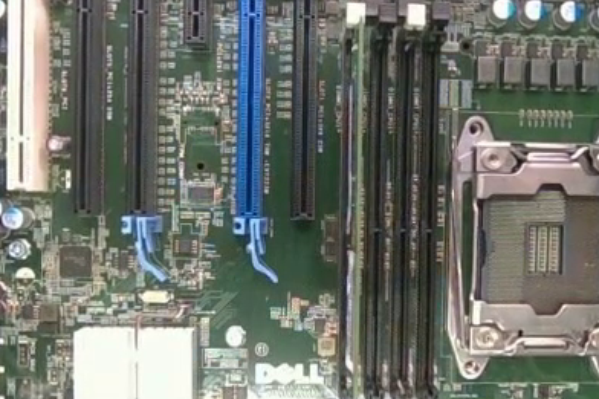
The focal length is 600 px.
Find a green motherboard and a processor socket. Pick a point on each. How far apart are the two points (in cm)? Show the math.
Green motherboard: at (269, 347), depth ≈ 23.6 cm
Processor socket: at (555, 280), depth ≈ 23.9 cm
Gap in the image plane ≈ 11.6 cm
Depth gap = 23.9 − 23.6 = 0.3 cm
Total distance = √(gap in the image plane² + depth gap²) = √(11.6² + 0.3²) = 11.6 cm
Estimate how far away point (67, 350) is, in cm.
23.3
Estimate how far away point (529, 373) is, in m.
0.242
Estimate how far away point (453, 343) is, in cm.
23.9
